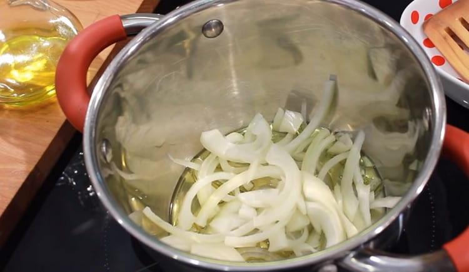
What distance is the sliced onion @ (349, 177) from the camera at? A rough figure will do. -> The depth is 21 in.
